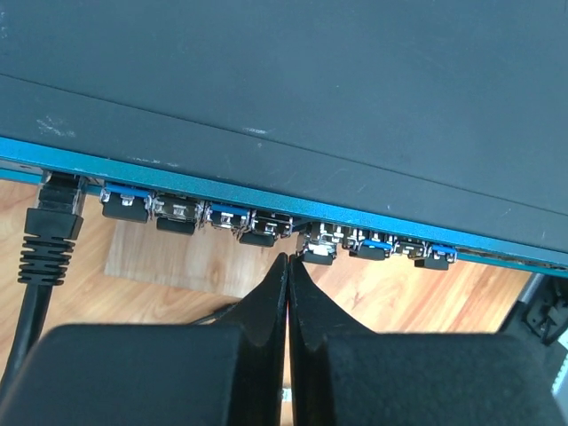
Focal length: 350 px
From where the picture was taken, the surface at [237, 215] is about 10.8 cm away.
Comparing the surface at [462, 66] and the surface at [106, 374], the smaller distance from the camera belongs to the surface at [106, 374].
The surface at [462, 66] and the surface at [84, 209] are 37.6 cm apart.
